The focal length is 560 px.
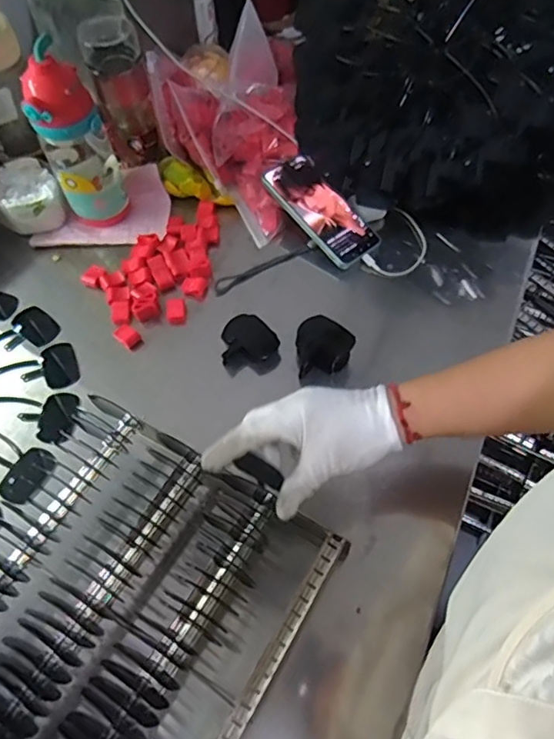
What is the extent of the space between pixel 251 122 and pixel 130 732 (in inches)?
27.80

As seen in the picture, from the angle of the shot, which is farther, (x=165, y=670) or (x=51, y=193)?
(x=51, y=193)

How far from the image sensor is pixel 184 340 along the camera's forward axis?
2.181 ft

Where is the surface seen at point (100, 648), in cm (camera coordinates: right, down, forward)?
(-16.8, 26.8, 54.8)

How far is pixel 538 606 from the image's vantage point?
247 mm

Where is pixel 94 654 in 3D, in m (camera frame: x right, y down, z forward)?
(-0.172, 0.271, 0.543)

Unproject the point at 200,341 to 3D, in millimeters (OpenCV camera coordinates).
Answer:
(-89, -33, 664)

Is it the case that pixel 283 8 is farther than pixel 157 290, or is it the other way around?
pixel 283 8

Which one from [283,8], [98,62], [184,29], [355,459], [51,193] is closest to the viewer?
[355,459]

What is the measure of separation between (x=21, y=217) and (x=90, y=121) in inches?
6.38

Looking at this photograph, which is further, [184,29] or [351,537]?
[184,29]

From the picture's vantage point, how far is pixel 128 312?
26.46 inches

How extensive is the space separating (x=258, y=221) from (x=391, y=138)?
0.19 metres

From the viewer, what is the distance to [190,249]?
0.71 metres

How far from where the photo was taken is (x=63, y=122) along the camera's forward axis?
618 mm

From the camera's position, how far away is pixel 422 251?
724 mm

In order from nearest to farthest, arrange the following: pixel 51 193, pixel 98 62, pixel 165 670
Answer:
pixel 165 670, pixel 98 62, pixel 51 193

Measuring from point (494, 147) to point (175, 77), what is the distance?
40.8cm

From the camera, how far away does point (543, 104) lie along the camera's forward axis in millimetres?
638

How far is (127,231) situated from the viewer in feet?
2.45

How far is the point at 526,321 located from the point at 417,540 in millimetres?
388

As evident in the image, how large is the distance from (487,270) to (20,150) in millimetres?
643

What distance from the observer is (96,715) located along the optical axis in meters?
0.52
